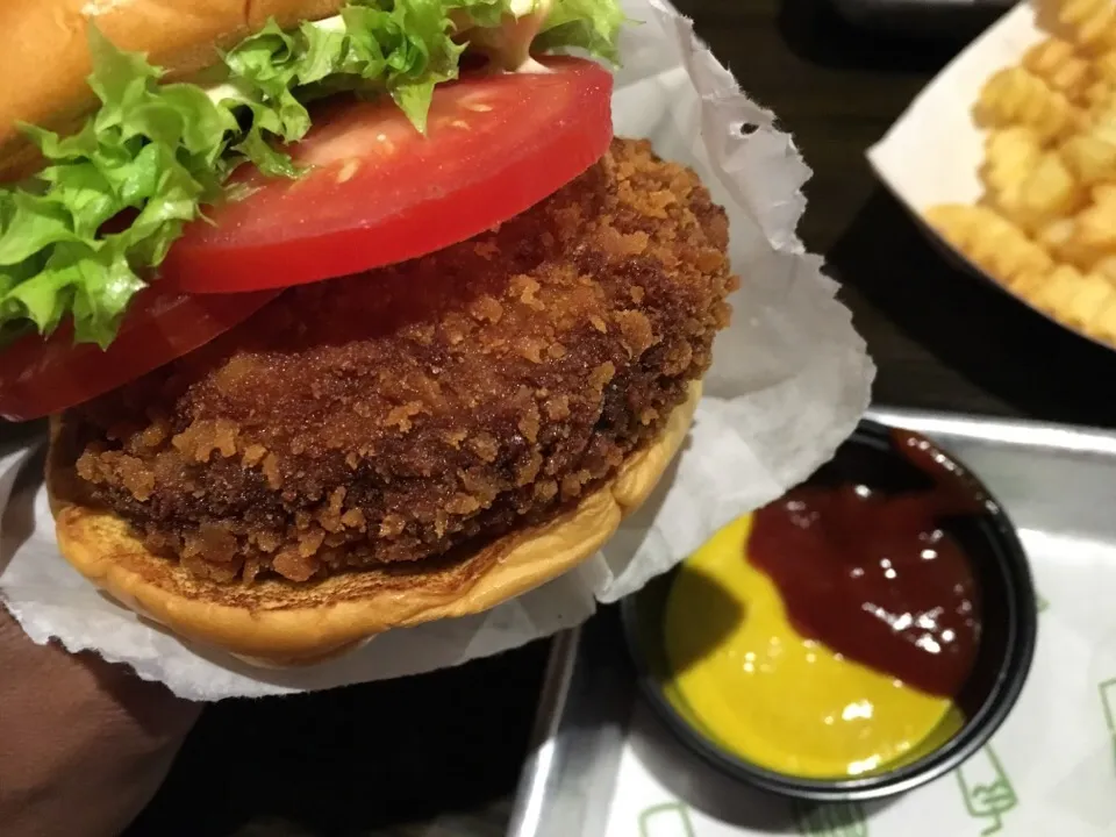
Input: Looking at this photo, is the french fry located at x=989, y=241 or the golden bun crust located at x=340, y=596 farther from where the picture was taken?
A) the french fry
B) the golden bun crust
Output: A
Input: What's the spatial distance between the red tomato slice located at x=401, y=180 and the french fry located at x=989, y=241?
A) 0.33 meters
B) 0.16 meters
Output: B
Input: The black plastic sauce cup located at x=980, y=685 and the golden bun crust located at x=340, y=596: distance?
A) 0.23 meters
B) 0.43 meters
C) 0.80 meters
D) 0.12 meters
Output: D
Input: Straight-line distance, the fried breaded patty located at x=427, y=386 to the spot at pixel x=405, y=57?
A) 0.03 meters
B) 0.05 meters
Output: B
